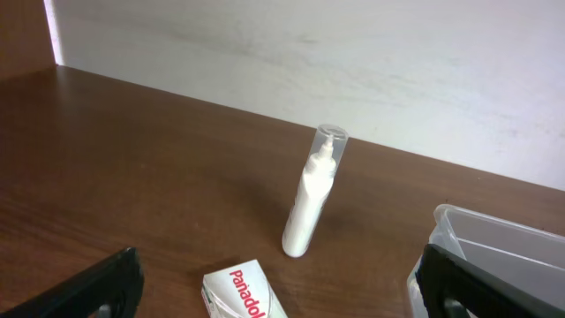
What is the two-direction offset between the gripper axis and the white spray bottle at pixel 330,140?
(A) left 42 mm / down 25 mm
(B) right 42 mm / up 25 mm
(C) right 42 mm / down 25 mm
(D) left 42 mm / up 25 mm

C

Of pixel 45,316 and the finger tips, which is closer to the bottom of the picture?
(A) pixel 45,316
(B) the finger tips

A

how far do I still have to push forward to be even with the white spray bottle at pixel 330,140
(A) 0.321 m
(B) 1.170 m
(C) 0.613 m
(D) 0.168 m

D

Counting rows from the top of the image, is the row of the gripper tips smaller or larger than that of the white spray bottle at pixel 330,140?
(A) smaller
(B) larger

B

